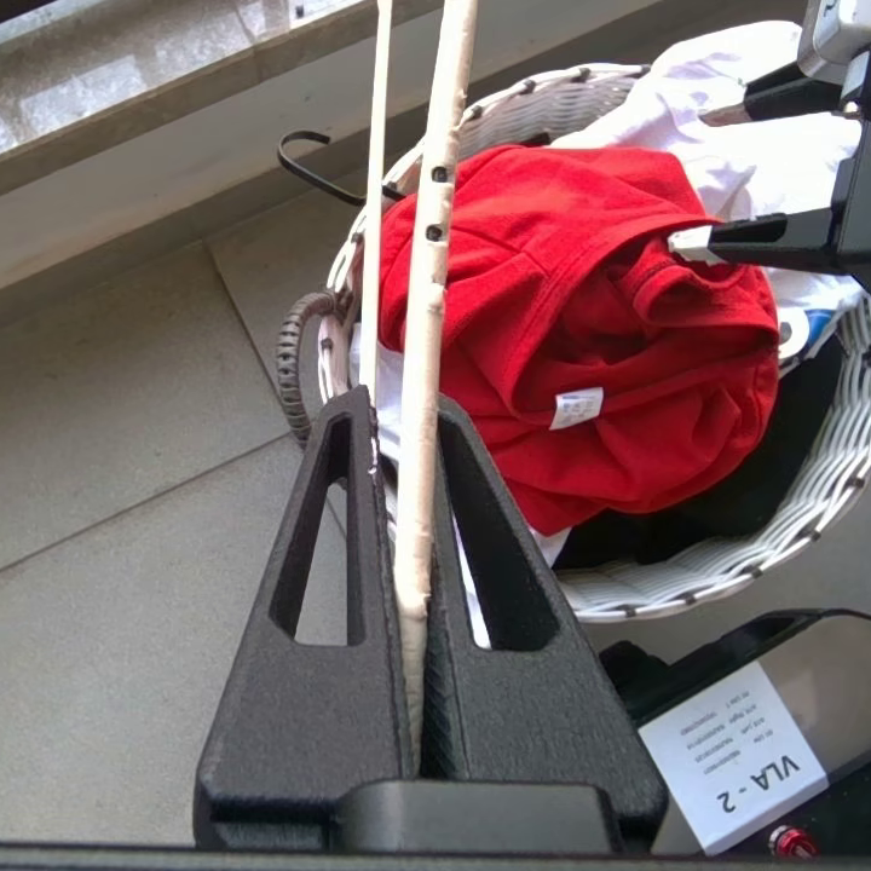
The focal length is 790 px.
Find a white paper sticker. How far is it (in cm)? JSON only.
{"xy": [736, 771], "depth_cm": 54.5}
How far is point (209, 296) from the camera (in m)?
0.879
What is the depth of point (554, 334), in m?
0.481
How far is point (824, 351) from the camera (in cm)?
54.4
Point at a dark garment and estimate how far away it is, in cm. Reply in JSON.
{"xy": [765, 472], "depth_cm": 53.5}
